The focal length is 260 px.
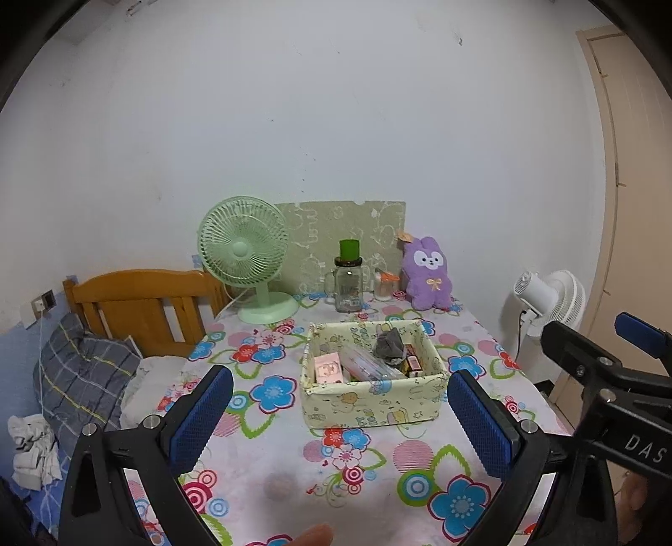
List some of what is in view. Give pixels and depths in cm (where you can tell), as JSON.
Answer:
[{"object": "glass jar", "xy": [349, 284]}, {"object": "yellow fabric box", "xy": [374, 403], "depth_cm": 31.5}, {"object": "counter", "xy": [269, 458], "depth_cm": 29.4}, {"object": "green fan", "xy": [246, 260], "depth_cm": 52.8}, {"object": "purple plush rabbit", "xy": [426, 273], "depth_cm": 67.6}]

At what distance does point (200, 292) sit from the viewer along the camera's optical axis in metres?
0.754

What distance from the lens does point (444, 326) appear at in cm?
59.8

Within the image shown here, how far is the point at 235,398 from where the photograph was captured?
0.398 meters

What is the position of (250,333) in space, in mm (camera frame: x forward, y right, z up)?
(598, -213, -96)

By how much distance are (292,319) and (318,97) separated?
0.629 metres

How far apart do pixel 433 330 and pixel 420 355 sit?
20.5 centimetres

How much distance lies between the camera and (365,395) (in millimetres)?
306

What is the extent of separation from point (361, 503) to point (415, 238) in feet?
2.258

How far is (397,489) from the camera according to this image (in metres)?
0.245

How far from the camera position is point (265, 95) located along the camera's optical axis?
56.0 cm

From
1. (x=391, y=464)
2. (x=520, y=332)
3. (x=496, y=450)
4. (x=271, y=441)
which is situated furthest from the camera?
(x=520, y=332)

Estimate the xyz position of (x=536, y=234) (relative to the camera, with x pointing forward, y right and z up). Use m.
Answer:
(0.756, 0.757, 0.228)

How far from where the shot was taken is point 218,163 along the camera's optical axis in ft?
2.082

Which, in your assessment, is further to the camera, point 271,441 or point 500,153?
point 500,153

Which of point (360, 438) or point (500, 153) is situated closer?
point (360, 438)

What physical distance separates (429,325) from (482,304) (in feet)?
1.322

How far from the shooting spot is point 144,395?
47.2cm
